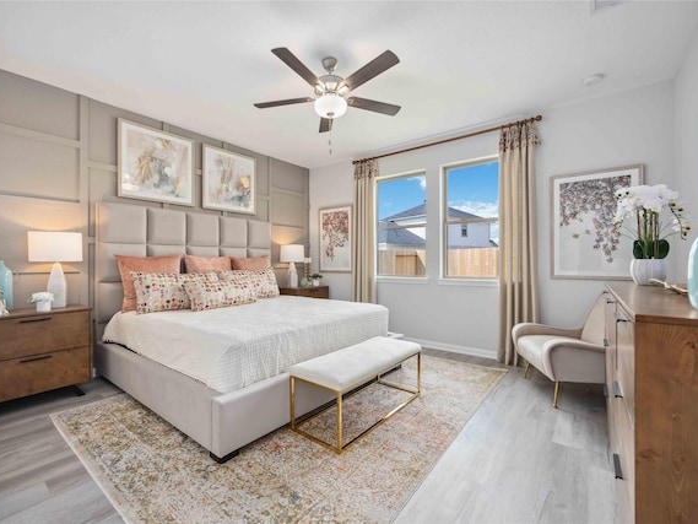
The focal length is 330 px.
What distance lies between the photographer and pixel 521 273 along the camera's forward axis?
3656mm

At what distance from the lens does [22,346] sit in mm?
2402

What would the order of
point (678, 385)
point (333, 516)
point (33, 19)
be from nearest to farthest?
point (678, 385), point (333, 516), point (33, 19)

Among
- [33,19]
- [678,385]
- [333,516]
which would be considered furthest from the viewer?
[33,19]

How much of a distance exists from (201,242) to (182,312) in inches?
52.2

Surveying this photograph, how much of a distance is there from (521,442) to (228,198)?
13.3 ft

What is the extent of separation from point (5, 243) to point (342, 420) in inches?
123

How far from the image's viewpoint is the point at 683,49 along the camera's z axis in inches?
101

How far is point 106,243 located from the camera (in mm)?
3147

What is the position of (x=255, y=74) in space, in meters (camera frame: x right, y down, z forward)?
(-0.80, -1.61, 2.77)

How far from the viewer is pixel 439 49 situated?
2.50m

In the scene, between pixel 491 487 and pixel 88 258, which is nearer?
pixel 491 487

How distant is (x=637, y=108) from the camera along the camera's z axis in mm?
3126

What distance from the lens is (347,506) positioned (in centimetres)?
155

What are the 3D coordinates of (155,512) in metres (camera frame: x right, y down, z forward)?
(-0.90, 1.15, 1.47)

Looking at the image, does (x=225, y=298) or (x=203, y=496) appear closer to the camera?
(x=203, y=496)

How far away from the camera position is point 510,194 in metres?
3.73

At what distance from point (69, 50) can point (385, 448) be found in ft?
11.9

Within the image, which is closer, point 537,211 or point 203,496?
point 203,496

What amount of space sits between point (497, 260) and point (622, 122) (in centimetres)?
174

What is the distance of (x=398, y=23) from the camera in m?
2.21

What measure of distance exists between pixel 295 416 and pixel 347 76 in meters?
2.58

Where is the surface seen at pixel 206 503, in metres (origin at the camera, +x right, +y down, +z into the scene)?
(-0.68, 1.16, 1.54)
